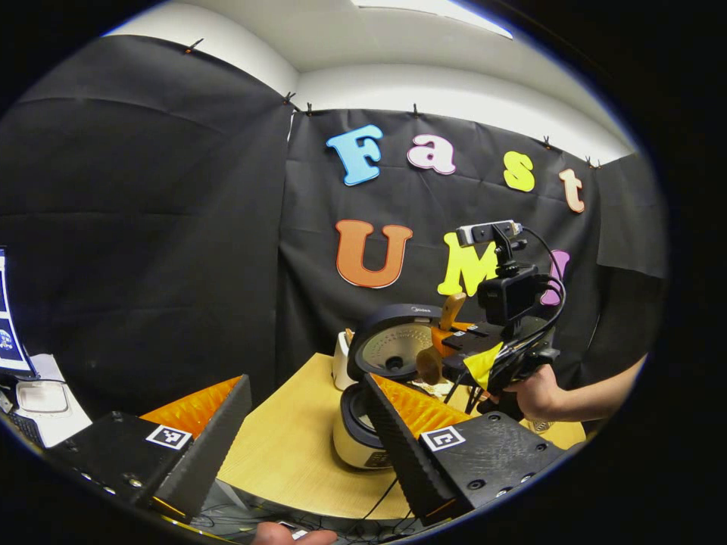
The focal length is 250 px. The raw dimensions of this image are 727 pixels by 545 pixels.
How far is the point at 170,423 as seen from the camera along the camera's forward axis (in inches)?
2.30

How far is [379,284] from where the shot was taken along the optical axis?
3.185 ft

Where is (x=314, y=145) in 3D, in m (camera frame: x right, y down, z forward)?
(-0.194, -0.660, 0.950)

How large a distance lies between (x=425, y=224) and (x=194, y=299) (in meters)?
0.913

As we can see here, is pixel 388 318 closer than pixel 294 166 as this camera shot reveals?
Yes

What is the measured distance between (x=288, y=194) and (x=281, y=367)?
2.922ft

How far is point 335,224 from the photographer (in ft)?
3.183

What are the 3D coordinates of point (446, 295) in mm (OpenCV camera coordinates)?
(349, 106, 964)

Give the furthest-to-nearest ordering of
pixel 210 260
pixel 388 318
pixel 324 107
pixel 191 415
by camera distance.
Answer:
pixel 324 107 > pixel 210 260 > pixel 388 318 > pixel 191 415

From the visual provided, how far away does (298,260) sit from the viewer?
96.4 cm

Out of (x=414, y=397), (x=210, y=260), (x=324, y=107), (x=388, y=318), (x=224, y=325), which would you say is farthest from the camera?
(x=324, y=107)

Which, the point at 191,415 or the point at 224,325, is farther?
the point at 224,325

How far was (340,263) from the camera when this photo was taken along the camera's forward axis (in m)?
0.973

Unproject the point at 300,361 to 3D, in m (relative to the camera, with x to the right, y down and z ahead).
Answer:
(-0.271, 0.459, 0.998)

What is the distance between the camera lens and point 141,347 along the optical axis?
449 mm

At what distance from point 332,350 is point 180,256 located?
739 mm

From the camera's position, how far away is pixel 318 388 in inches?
24.71

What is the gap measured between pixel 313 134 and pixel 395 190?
494 mm

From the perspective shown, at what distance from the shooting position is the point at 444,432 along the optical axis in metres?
0.071

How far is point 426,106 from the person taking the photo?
0.897 meters

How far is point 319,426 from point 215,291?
579 mm

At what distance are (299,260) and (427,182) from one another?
0.661 metres
